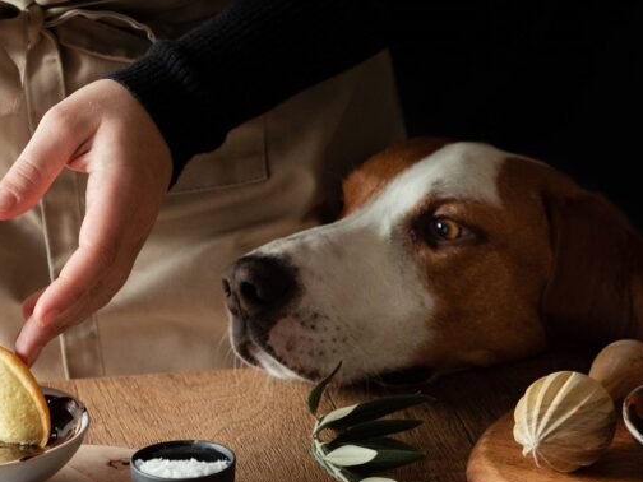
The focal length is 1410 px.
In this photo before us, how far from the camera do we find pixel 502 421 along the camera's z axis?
1.28 metres

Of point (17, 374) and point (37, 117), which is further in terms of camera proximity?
point (37, 117)

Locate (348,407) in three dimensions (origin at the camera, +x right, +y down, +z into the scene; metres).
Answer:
(0.03, 0.15, 1.30)

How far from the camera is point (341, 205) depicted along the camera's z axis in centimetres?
163

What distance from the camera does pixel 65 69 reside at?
1.55 meters

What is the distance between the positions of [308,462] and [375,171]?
0.41 meters

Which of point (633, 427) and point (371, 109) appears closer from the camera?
point (633, 427)

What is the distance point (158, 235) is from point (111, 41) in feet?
0.76

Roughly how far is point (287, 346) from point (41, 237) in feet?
1.28

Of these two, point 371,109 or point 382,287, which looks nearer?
point 382,287

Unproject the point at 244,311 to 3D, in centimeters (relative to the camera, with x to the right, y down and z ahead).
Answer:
(-8, 7, 141)

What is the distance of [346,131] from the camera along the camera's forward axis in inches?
66.8

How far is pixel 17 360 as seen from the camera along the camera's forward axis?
114 centimetres

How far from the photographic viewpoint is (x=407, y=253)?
57.8 inches

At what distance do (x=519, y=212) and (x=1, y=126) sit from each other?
1.94 ft

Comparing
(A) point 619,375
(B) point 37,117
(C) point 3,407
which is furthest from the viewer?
(B) point 37,117

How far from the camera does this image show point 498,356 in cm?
148

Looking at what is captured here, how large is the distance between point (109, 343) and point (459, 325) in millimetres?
445

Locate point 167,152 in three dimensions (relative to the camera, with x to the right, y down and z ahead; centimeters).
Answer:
(-15, -8, 134)

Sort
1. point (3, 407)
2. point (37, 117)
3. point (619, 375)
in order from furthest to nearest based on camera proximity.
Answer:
point (37, 117) → point (619, 375) → point (3, 407)

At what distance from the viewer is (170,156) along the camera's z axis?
53.1 inches

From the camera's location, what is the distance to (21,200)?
1175 millimetres

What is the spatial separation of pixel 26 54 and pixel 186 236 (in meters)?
0.28
